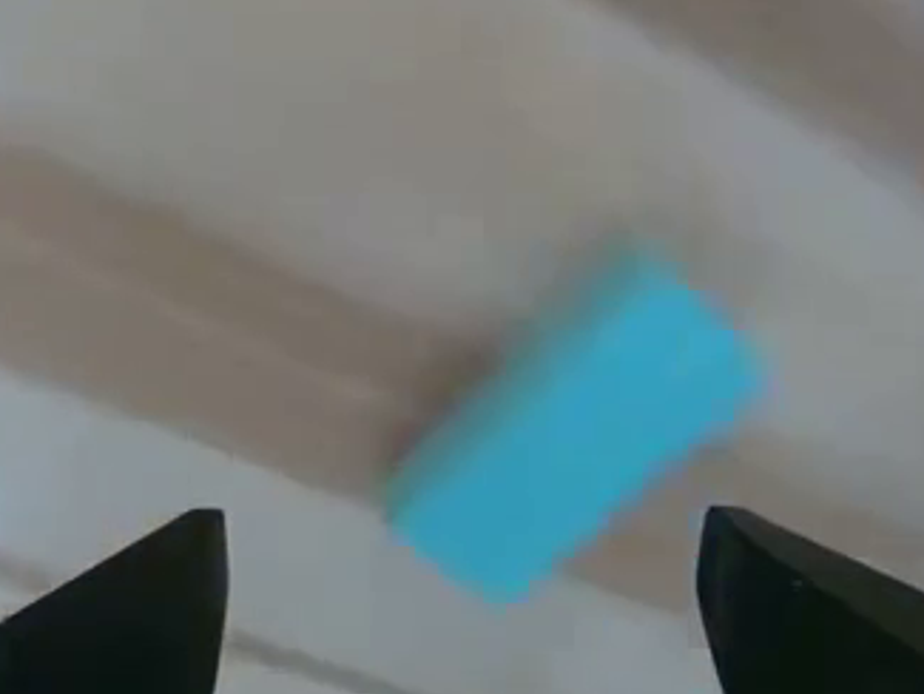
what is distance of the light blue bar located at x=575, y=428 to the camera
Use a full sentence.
The camera depth at the light blue bar located at x=575, y=428 is 13.7 cm.
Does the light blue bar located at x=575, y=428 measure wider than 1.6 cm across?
Yes
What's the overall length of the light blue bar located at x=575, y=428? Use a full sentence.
In real life, the light blue bar located at x=575, y=428 is about 5.8 cm long.
